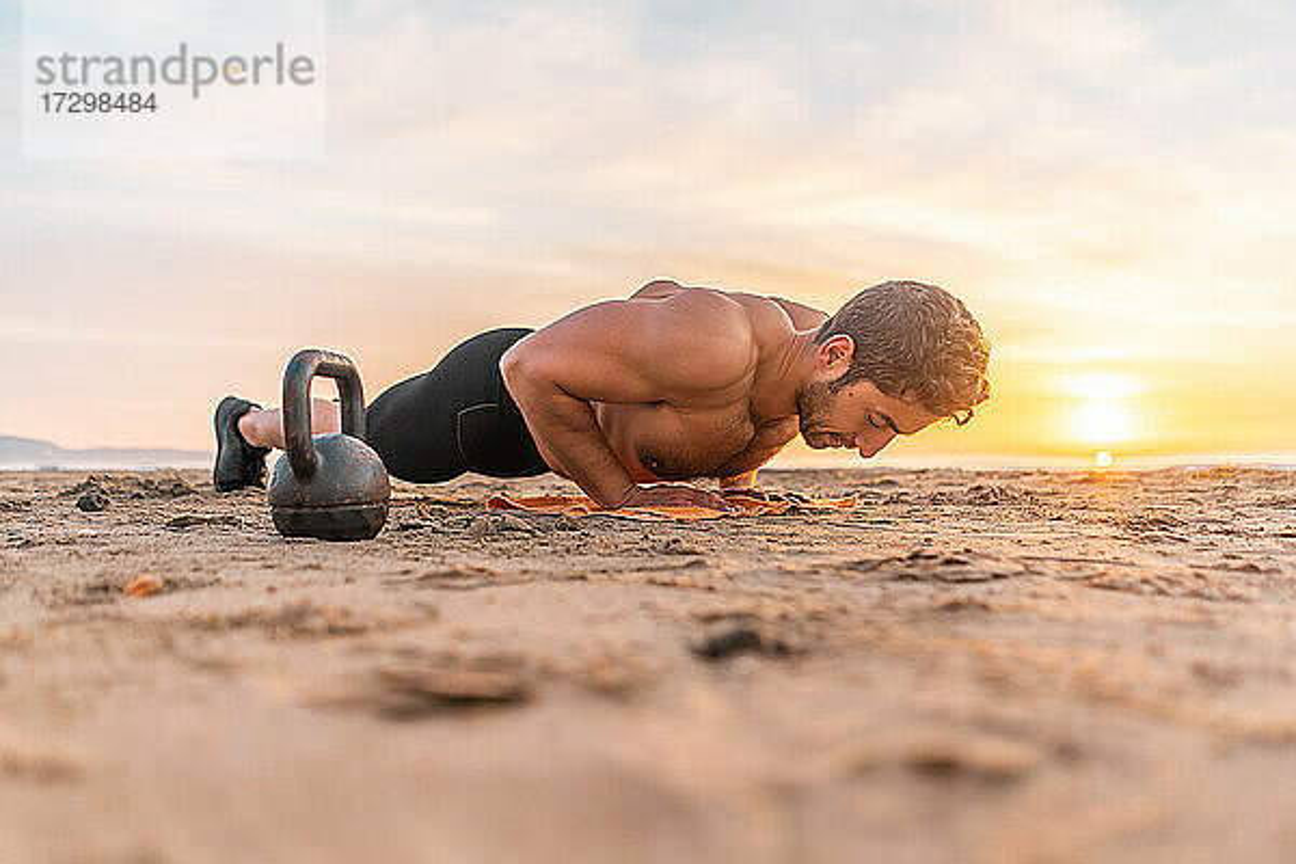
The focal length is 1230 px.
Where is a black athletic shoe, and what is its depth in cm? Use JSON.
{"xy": [236, 450], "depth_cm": 289.0}
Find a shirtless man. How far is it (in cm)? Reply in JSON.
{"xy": [662, 392], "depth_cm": 222.1}
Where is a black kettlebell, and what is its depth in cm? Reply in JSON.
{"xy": [327, 461], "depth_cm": 186.5}
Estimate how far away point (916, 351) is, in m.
2.200
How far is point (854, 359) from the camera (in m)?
2.242
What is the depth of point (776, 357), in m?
2.288
